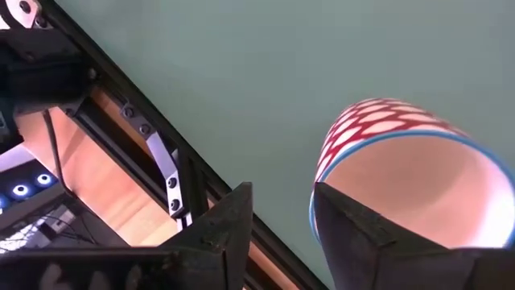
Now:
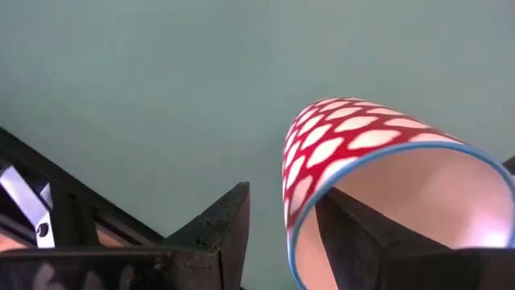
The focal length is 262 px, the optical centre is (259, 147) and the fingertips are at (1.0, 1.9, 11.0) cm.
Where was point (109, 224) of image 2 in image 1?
[214, 191]
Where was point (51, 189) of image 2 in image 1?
[178, 153]
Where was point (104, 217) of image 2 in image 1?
[210, 184]
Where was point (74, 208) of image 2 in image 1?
[192, 173]
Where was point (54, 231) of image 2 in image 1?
[180, 185]
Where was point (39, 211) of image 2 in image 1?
[170, 168]
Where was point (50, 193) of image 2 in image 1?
[177, 156]
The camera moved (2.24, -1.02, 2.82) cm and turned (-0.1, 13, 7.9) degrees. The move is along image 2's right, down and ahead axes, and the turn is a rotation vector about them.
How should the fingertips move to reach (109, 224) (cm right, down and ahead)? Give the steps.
Same point in image 1: (214, 191)
Lens distortion: small
Corrected for the turn = (214, 191) rotated by (0.1, -13, -7.9) degrees = (157, 204)
Shift in x = 157 − 109 = 48 px
Pixels from centre = 157 − 259 = -102 px
Depth = (focal length × move right − pixels from centre × move ahead) ÷ shift = (262 × 2.24 − (-102) × 2.82) ÷ 48 = (586.88 − (-287.64)) ÷ 48 = 874.52 ÷ 48 = 18.2 cm
Right of the camera ≈ -10.6 cm
Down from the camera ≈ 5.4 cm
Offset = (right, down, depth) − fingertips = (-10.6, 5.4, 18.2) − (1.0, 1.9, 11.0) = (-11.6, 3.5, 7.2) cm
Between the fingers? no
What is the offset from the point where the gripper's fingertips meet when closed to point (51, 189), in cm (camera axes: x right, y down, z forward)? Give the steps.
Same point in image 1: (178, 153)
Lens distortion: small
Corrected for the turn = (178, 153) rotated by (0.1, -13, -7.9) degrees = (109, 170)
Shift in x = 109 − 51 = 58 px
Pixels from centre = 109 − 259 = -150 px
Depth = (focal length × move right − pixels from centre × move ahead) ÷ shift = (262 × 2.24 − (-150) × 2.82) ÷ 58 = (586.88 − (-423)) ÷ 58 = 1009.88 ÷ 58 = 17.4 cm
Right of the camera ≈ -14.0 cm
Down from the camera ≈ 2.8 cm
Offset = (right, down, depth) − fingertips = (-14.0, 2.8, 17.4) − (1.0, 1.9, 11.0) = (-15.0, 0.9, 6.4) cm
Between the fingers? no
